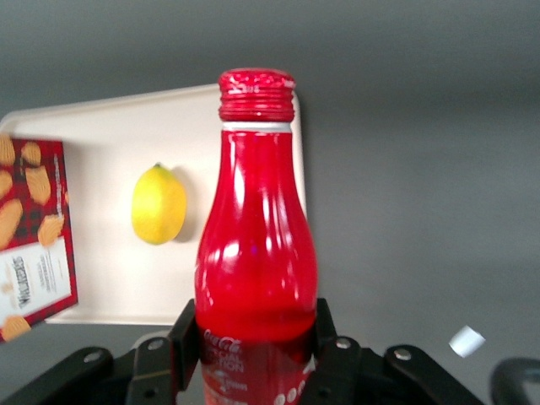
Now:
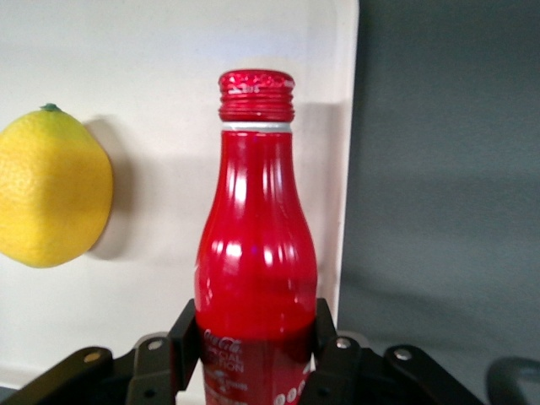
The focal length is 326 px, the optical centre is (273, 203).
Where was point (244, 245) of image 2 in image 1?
moved
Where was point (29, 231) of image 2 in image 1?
[160, 222]
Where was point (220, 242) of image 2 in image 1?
moved
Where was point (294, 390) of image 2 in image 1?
moved
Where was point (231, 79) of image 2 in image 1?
moved
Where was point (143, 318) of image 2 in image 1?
hidden
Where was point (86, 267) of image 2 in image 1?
[171, 251]
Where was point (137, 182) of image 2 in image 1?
[200, 199]
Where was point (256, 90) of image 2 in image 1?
moved
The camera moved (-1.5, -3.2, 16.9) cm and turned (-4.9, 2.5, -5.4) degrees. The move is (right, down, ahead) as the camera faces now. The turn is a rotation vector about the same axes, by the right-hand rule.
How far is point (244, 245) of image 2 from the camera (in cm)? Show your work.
Same point in image 1: it moved, so can't triangulate
Depth by eye ≈ 10.5 cm
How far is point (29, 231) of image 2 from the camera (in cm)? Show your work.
Same point in image 1: (160, 222)
Lens distortion: small
With the camera's turn undone = (160, 222) rotated by (4.9, -2.5, 5.4) degrees = (144, 183)
Parallax in x = 144 - 29 = 115 px
Pixels from centre = 144 - 273 = -129 px
Depth = (focal length × move right - pixels from centre × move ahead) / parallax = (326 × (-1.5) - (-129) × 16.9) / 115 = (-489 - (-2180.1)) / 115 = 1691.1 / 115 = 14.7 cm
